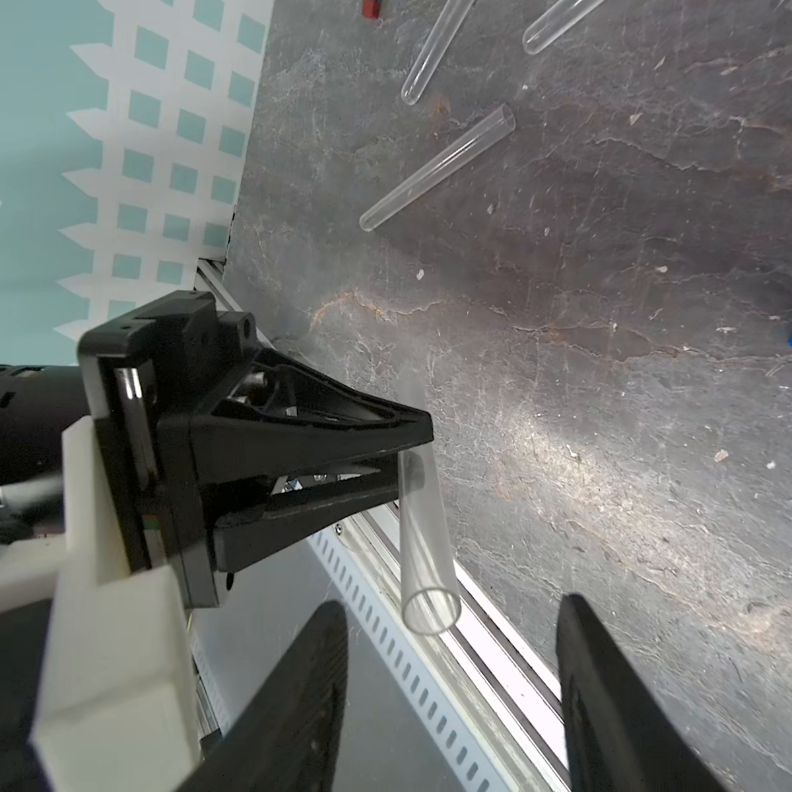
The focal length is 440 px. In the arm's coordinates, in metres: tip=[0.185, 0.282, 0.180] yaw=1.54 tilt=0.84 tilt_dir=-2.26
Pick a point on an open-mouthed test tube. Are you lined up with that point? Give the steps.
Open-mouthed test tube: pixel (445, 37)
Spot straight below the gripper: (673, 496)
Error right in the picture ≈ -0.149 m
Error up in the picture ≈ 0.285 m
Picture right, in the arm's axes = (cos(yaw), sin(yaw)) = (cos(1.54), sin(1.54)) = (0.031, 1.000)
Picture up, in the arm's axes = (-sin(yaw), cos(yaw)) = (-1.000, 0.031)
Move = error right × picture right + error up × picture up = -0.149 × (0.031, 1.000) + 0.285 × (-1.000, 0.031) = (-0.290, -0.140) m
Goal = tip + move = (0.185, 0.282) + (-0.290, -0.140) = (-0.105, 0.142) m
Length of the move = √((-0.290)² + (-0.140)²) = 0.322 m
Lined up (within 0.02 m)? 0.322 ≥ 0.02, so no
